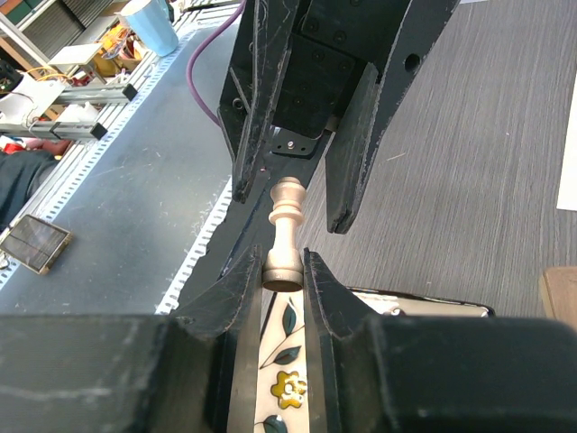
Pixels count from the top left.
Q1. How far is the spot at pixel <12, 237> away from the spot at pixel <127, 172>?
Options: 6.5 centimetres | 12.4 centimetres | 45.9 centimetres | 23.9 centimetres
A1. 23.9 centimetres

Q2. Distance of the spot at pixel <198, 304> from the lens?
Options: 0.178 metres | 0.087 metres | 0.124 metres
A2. 0.087 metres

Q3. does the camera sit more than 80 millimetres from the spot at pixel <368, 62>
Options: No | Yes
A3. Yes

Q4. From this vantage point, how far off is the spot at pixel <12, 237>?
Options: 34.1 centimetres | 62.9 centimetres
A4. 62.9 centimetres

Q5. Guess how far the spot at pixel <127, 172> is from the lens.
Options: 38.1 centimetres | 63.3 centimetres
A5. 63.3 centimetres

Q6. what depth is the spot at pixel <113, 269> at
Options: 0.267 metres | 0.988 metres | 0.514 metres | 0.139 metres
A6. 0.514 metres

